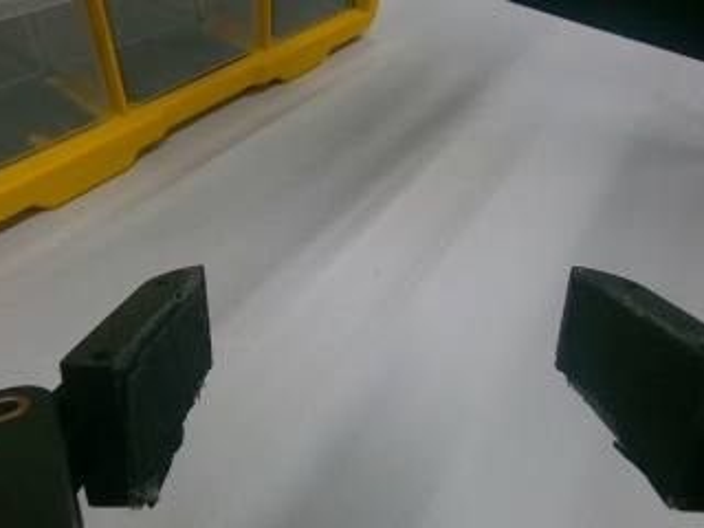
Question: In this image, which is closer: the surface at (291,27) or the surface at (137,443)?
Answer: the surface at (137,443)

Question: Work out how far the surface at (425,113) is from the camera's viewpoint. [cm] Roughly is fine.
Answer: approximately 36cm

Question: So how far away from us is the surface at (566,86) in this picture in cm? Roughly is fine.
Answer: approximately 42cm

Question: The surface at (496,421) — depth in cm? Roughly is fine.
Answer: approximately 20cm

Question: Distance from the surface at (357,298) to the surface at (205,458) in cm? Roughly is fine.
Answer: approximately 10cm

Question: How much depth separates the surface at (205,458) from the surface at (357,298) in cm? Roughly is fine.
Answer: approximately 6cm

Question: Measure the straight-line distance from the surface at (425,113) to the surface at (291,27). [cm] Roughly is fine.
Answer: approximately 12cm

